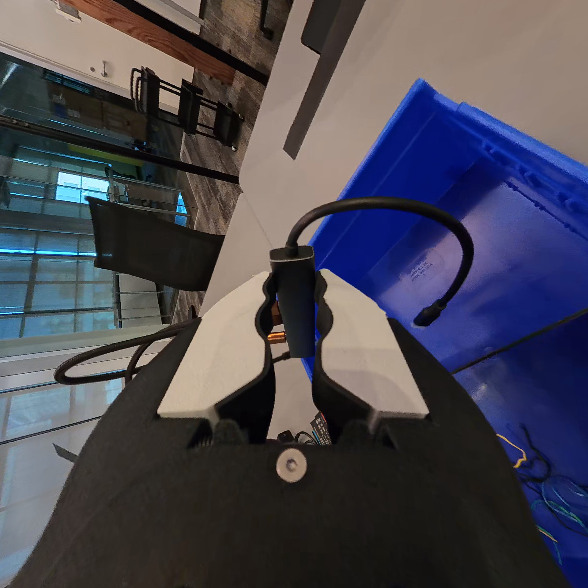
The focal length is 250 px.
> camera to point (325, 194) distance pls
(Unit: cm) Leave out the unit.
36
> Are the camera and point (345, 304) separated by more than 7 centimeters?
Yes.
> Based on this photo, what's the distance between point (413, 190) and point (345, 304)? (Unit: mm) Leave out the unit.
162
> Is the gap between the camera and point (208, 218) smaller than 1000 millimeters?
No.
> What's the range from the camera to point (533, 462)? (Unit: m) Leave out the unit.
0.18
